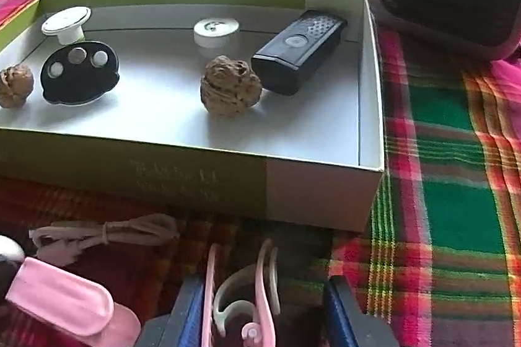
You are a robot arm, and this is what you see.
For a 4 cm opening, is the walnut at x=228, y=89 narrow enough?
yep
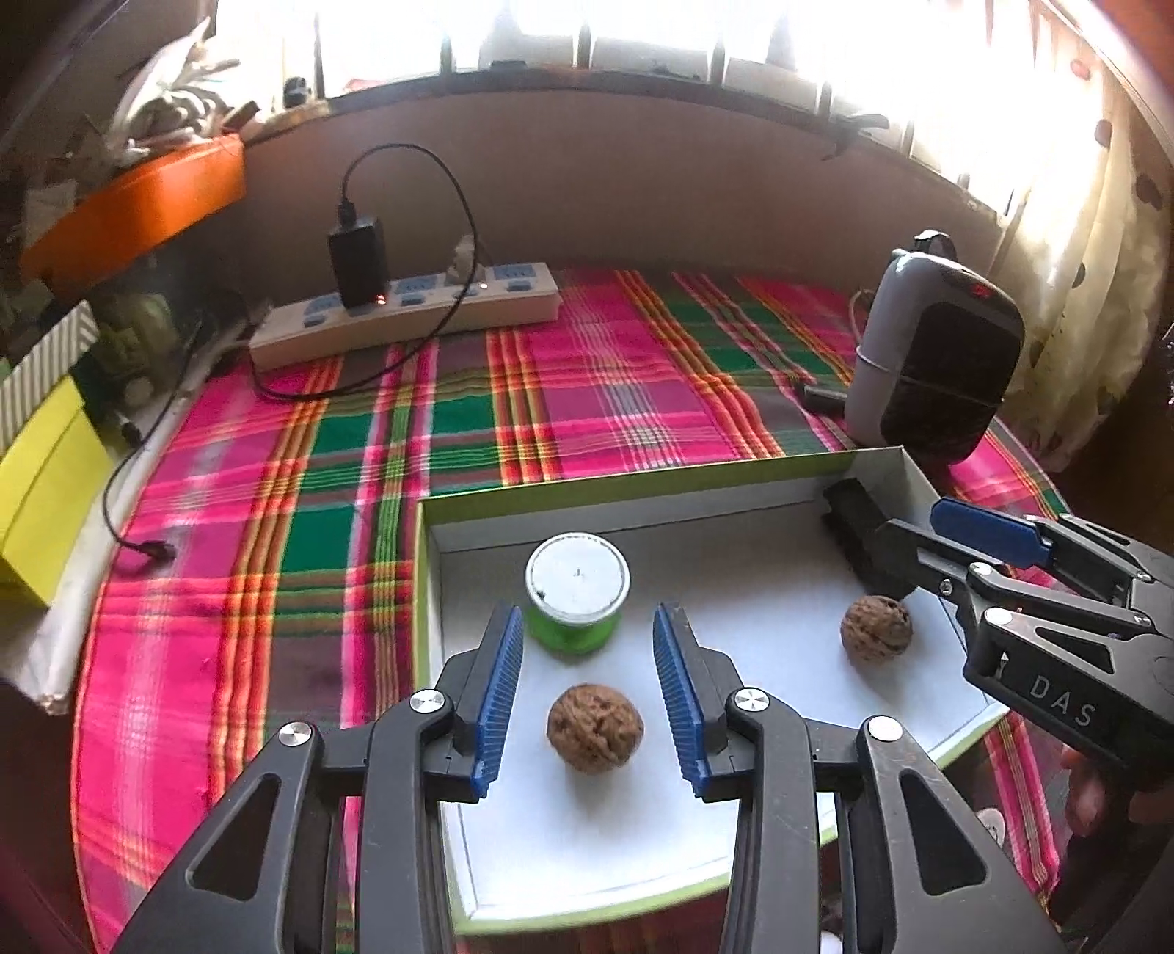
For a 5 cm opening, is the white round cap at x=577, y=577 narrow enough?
yep
